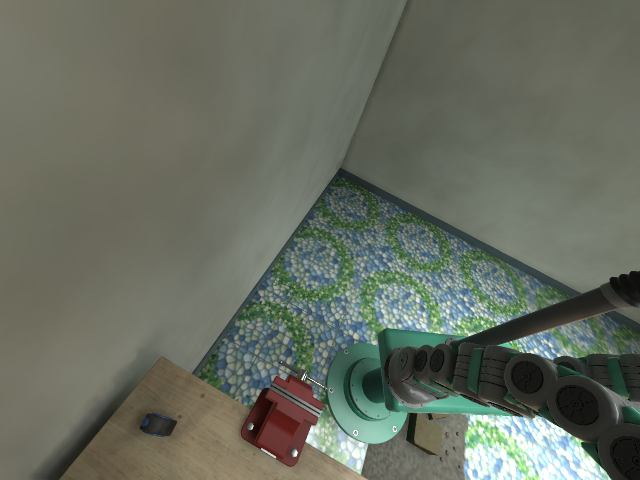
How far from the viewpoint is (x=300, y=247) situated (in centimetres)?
210.2

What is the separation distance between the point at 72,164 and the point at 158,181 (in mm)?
147

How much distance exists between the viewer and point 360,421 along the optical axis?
146.5 centimetres

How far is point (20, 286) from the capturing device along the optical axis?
0.338 metres

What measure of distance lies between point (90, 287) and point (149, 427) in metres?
0.379

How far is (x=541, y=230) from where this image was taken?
7.506 feet

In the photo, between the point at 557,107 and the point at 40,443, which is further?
the point at 557,107

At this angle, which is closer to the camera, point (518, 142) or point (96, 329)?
point (96, 329)

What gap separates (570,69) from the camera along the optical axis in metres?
1.552

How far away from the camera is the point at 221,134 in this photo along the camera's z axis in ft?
1.870

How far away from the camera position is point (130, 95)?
34.6 cm

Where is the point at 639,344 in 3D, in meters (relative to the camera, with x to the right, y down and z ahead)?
(3.101, 1.014, 2.474)

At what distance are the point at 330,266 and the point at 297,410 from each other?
57.47 inches

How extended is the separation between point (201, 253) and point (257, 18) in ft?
1.946

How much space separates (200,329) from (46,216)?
0.919 meters

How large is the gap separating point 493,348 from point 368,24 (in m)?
1.356

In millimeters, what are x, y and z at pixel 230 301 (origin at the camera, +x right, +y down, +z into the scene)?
(-473, 325, 1347)

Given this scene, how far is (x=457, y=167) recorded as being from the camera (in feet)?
7.271

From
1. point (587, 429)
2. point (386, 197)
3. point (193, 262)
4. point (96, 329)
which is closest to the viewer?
point (587, 429)

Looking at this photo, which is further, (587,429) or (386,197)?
(386,197)

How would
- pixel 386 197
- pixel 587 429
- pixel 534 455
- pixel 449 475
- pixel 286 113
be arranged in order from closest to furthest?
pixel 587 429 → pixel 286 113 → pixel 449 475 → pixel 534 455 → pixel 386 197

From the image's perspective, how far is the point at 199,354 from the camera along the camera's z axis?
4.291ft

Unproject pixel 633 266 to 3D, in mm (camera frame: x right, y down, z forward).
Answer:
(2675, 226, 2174)
